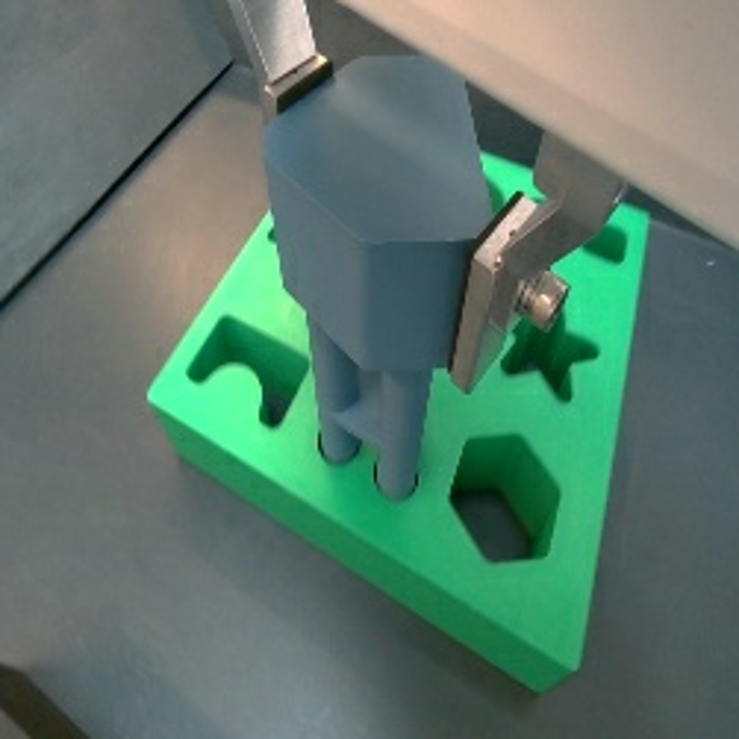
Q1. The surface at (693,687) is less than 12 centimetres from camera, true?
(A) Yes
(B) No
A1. B

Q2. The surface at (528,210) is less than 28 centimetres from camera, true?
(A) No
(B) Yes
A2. B

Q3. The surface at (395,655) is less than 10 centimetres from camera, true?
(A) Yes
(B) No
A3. B

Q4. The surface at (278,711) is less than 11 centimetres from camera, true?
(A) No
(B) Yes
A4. A

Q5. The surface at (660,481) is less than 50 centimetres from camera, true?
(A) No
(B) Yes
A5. B

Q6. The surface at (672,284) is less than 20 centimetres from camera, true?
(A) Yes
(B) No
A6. B

